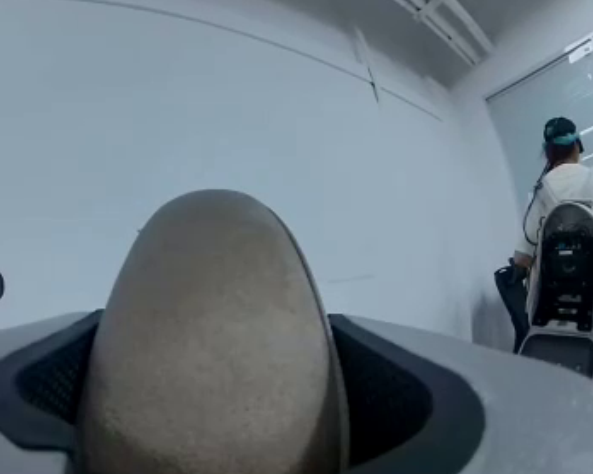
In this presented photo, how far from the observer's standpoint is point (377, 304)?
3.586 feet

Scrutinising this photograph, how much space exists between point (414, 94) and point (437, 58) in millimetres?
929

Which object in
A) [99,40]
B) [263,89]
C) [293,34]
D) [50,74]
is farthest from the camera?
[293,34]

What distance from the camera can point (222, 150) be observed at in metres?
0.777

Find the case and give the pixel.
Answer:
(207, 386)

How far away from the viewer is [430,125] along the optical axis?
65.30 inches

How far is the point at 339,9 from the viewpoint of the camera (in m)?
1.410

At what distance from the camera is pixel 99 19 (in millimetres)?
535

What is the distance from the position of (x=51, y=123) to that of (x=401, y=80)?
196.0 centimetres

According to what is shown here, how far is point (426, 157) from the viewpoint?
1.528 meters

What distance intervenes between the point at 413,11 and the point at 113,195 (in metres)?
1.985

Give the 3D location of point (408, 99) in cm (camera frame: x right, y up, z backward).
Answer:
(76.3, 84.1, -154.7)

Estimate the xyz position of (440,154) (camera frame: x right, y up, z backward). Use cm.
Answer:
(97.8, 50.7, -165.6)

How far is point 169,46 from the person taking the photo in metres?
0.692

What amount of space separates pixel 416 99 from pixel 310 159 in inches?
46.39

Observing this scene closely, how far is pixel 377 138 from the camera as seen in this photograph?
126.0 cm

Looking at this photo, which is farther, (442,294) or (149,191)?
(442,294)

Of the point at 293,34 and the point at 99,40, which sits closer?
the point at 99,40
